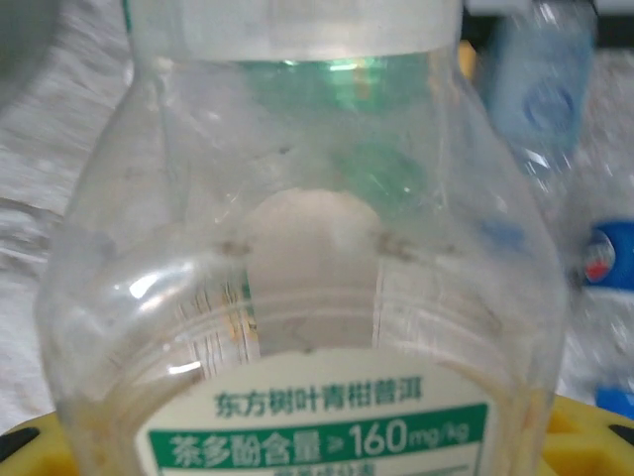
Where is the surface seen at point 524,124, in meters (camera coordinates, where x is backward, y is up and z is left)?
(-0.222, 0.066, -0.119)

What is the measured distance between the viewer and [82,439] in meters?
0.06

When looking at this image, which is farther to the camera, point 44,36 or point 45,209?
point 44,36

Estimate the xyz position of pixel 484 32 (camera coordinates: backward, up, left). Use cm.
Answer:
(-27.1, 14.6, -11.8)

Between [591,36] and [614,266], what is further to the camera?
[591,36]

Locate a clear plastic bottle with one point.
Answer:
[298, 249]

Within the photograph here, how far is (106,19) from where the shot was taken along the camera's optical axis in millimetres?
360

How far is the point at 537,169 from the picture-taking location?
0.22m

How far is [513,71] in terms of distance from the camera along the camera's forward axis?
23.2 centimetres

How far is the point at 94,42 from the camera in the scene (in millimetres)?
357

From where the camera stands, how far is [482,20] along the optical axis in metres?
0.26

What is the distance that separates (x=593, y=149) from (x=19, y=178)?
0.46 meters

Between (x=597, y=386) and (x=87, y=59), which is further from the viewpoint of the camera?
(x=87, y=59)

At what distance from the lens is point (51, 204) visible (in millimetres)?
329

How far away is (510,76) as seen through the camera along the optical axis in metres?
0.23

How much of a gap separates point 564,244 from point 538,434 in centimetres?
23.6

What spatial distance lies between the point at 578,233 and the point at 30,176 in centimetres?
44.0
